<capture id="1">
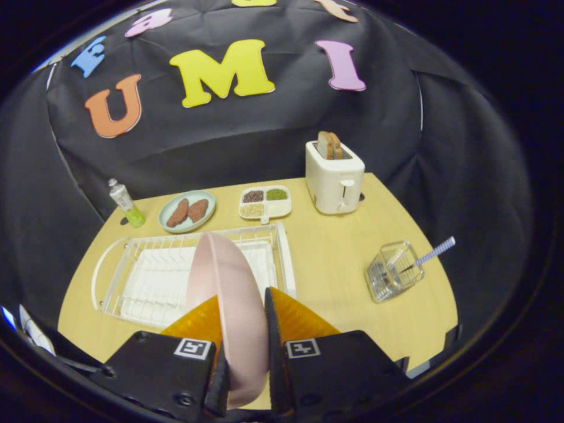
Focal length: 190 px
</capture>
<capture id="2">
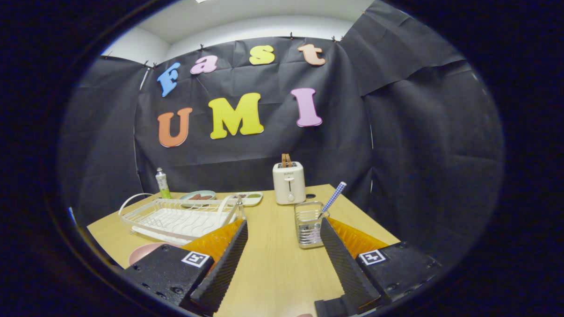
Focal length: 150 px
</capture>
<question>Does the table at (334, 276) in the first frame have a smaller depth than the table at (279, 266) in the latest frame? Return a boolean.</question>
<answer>False</answer>
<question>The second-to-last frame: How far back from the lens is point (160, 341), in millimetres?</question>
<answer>51 millimeters</answer>
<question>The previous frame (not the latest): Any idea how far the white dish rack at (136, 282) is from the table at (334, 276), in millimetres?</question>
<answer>491 millimeters</answer>
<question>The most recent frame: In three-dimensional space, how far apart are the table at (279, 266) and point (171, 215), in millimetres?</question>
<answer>475 millimeters</answer>
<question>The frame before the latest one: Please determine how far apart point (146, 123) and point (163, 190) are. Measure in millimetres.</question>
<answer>374 millimeters</answer>
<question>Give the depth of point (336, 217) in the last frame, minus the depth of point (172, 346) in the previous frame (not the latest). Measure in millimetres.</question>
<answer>369 millimeters</answer>
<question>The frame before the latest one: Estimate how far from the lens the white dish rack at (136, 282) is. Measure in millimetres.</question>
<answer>347 millimeters</answer>
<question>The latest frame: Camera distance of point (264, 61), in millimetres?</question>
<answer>895 millimeters</answer>
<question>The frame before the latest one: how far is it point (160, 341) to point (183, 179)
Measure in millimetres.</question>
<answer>818 millimeters</answer>
